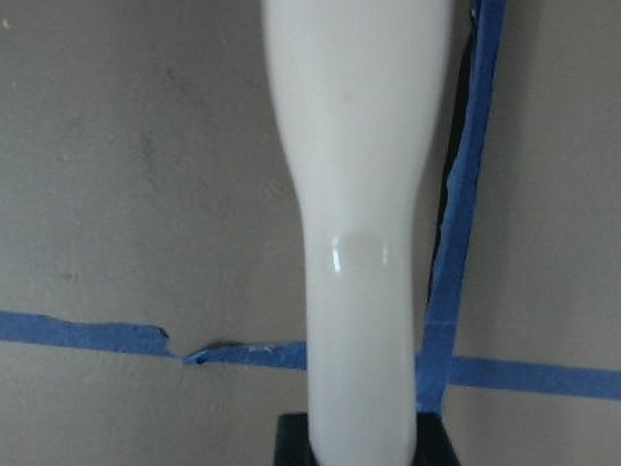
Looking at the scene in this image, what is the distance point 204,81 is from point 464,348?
112 mm

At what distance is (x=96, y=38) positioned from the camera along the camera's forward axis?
180 mm

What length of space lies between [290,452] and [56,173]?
0.357 ft

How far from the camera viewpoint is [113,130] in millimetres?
187

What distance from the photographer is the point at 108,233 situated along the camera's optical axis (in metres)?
0.194

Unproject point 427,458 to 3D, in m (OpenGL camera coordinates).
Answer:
(0.024, -0.047, -0.136)

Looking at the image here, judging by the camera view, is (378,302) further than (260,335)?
No

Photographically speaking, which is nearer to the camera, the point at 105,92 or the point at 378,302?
the point at 378,302

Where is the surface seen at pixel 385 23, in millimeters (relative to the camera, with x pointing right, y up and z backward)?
(15, 42, -129)

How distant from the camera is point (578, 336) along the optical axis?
199 mm

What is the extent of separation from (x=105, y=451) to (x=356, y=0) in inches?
6.46

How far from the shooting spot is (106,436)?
0.695ft

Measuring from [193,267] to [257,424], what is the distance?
0.056 metres

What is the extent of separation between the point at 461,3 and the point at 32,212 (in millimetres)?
138

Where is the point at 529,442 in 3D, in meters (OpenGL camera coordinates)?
(0.070, -0.067, -0.209)

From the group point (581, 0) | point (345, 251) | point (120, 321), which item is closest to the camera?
point (345, 251)

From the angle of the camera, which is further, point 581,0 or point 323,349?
point 581,0

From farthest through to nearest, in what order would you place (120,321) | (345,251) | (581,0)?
1. (120,321)
2. (581,0)
3. (345,251)

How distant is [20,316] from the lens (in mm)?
202

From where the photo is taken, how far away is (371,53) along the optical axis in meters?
0.129

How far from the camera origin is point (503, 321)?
7.82 inches

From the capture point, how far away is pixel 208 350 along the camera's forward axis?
0.662ft
